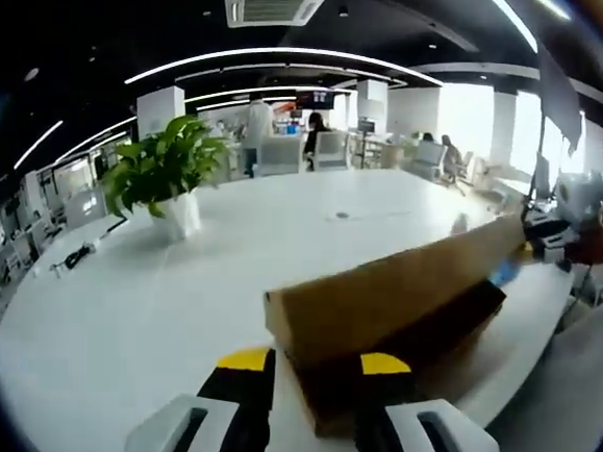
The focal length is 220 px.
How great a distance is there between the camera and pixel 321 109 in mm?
3031

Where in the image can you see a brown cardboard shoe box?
[418, 334]

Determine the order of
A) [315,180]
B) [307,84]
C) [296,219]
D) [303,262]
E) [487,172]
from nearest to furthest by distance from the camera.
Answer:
[303,262] < [296,219] < [315,180] < [487,172] < [307,84]

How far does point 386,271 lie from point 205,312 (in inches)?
12.50

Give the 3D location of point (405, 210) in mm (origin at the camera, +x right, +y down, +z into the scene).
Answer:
(345, -56, 676)

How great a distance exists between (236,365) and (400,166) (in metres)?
3.480

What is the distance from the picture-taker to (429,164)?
2.676 m

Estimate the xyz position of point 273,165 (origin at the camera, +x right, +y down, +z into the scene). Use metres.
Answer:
(-0.287, -0.618, 2.163)

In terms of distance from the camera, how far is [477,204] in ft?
2.502

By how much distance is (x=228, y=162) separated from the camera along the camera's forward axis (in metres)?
3.211

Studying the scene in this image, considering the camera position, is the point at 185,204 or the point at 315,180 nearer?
the point at 185,204

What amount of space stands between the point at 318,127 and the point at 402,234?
2429 mm

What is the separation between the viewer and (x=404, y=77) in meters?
4.421

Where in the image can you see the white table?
[126,286]

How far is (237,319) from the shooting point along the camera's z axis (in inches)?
12.36

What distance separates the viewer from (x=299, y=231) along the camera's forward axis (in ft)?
1.854

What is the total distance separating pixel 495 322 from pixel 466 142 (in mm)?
5076

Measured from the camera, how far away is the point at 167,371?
0.218 m

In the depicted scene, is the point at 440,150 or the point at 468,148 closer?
the point at 440,150
